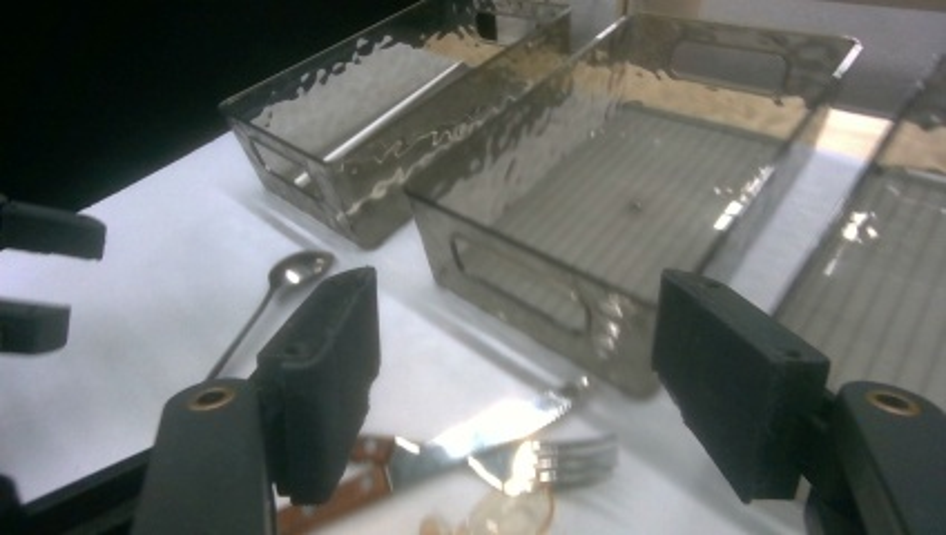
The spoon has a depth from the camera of 0.33 m.
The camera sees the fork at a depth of 0.23 m.
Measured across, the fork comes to 0.02 m.
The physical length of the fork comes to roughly 0.06 m.
